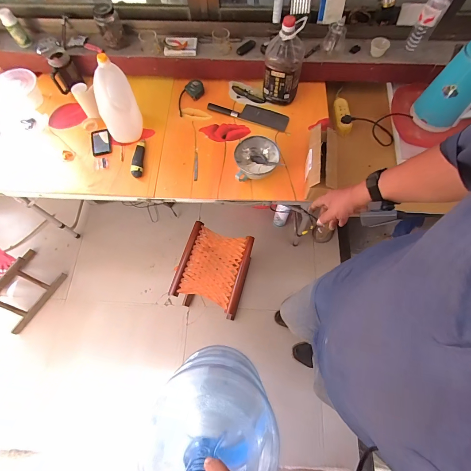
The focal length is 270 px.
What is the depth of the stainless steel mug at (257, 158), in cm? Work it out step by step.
Edges: (234, 158), (280, 158)
Physical size: about 15.5 cm
Size in pixels = 280 - 234 = 46 px
Distance = focal length * physical size / size in pixels = 270 * 15.5 / 46 = 91.0 cm
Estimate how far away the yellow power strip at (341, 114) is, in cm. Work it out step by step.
Edges: (338, 97), (345, 134)
Physical size: about 14.3 cm
Size in pixels = sqrt((345 - 338)^2 + (134 - 97)^2) = 38 px
Distance = focal length * physical size / size in pixels = 270 * 14.3 / 38 = 101.6 cm
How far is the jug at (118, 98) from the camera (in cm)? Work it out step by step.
Edges: (98, 53), (131, 143)
Physical size: about 31.8 cm
Size in pixels = sqrt((131 - 98)^2 + (143 - 53)^2) = 96 px
Distance = focal length * physical size / size in pixels = 270 * 31.8 / 96 = 89.4 cm
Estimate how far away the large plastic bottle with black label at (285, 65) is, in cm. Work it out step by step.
Edges: (288, 14), (279, 104)
Physical size: about 31.6 cm
Size in pixels = sqrt((288 - 279)^2 + (104 - 14)^2) = 90 px
Distance = focal length * physical size / size in pixels = 270 * 31.6 / 90 = 94.8 cm
